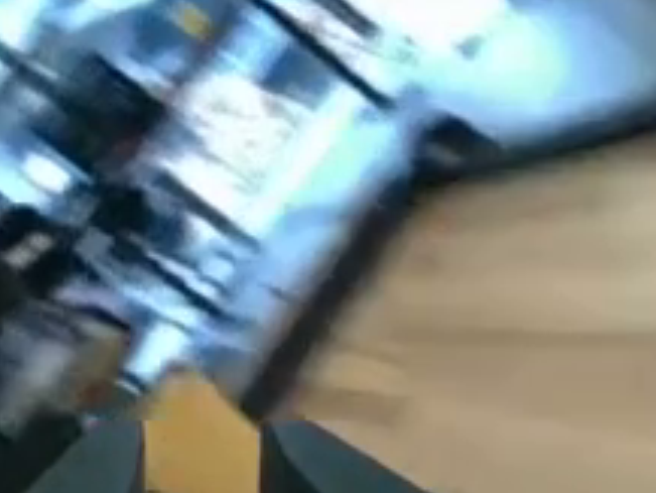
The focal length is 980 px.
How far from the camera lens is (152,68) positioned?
15.020 ft

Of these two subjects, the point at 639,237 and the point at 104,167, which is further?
the point at 104,167

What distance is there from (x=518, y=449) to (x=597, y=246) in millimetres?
134

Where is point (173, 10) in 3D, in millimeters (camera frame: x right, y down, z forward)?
(-726, -1096, 4583)

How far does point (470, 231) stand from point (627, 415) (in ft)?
0.95

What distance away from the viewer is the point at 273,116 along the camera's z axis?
15.666 ft

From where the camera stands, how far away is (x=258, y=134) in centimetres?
476.0

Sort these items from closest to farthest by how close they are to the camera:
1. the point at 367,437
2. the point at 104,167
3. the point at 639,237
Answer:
1. the point at 639,237
2. the point at 367,437
3. the point at 104,167

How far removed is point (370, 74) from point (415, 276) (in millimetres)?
4201

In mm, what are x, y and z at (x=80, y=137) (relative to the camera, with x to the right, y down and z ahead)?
(-1156, -509, 4494)

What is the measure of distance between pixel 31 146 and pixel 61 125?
0.17 metres

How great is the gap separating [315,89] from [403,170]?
402.6 centimetres

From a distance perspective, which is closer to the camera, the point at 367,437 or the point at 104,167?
the point at 367,437

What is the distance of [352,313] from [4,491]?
0.30m

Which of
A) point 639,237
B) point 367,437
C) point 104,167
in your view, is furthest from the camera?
point 104,167

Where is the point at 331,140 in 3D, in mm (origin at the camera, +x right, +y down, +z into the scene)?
(-9, -507, 4869)

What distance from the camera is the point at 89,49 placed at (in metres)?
4.48

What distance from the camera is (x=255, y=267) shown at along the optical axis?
4.56 m

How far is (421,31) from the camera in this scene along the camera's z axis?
16.142 ft

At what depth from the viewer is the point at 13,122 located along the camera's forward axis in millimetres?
4391

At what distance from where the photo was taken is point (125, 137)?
4.56 m

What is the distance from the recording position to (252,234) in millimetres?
4785
